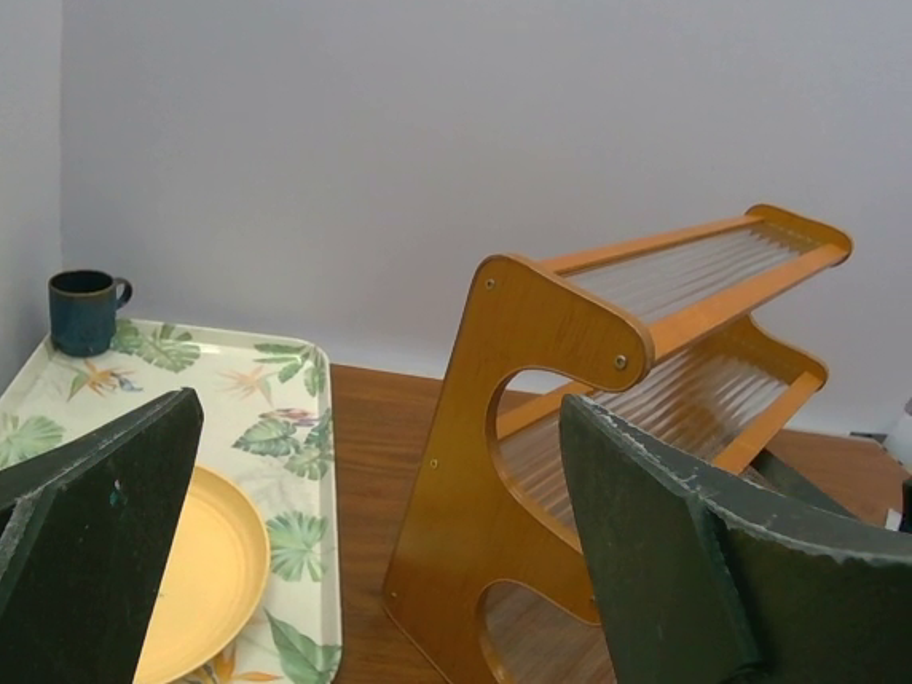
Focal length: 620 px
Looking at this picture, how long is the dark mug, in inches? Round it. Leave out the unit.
4
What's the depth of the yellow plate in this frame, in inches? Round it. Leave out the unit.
18
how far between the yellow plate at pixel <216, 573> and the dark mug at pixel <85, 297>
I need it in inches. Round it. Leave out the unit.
13
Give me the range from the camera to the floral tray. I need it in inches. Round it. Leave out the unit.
27
